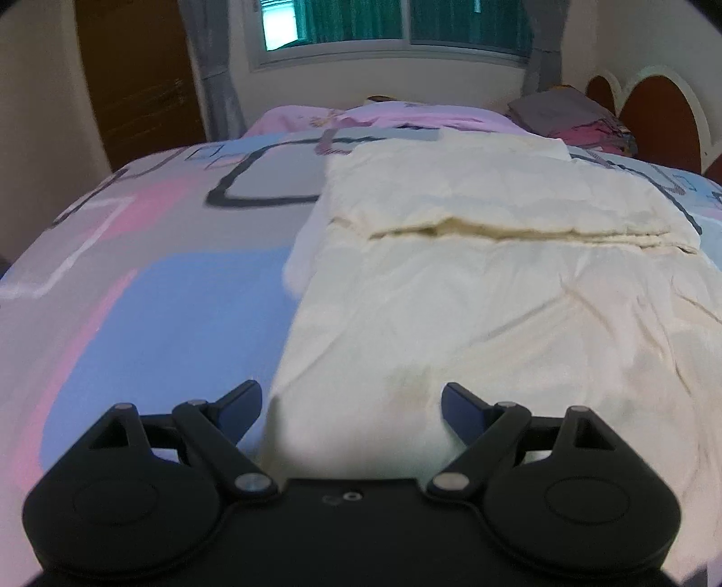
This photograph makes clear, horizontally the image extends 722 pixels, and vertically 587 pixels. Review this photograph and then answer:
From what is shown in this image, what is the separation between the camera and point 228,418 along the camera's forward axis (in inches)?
4.14

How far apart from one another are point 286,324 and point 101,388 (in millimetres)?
159

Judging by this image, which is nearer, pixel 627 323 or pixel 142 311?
pixel 627 323

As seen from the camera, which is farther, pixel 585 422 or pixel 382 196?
pixel 382 196

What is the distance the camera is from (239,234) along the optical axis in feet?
1.090

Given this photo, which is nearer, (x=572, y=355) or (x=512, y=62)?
(x=572, y=355)

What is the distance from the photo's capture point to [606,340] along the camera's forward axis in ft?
0.612

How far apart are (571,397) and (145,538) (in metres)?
0.202

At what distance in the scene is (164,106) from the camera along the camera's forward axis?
149.8 cm

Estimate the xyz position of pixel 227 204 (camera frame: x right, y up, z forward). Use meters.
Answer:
(-0.164, 0.125, 0.386)

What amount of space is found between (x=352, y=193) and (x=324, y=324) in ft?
0.584

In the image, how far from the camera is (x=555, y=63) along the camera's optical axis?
51.02 inches

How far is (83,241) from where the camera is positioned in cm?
35.4

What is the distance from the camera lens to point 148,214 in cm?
39.2

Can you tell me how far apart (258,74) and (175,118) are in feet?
1.869

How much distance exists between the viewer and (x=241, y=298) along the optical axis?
0.260 metres

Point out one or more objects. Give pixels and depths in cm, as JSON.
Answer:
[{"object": "patterned bedspread", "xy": [149, 289], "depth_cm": 27.5}, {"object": "pink blanket", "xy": [384, 118], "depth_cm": 71.2}, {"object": "large cream garment", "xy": [488, 280], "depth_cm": 23.5}, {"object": "brown door", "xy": [135, 76], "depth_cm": 132.1}]

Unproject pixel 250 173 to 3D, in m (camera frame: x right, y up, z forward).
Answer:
(-0.161, 0.197, 0.458)
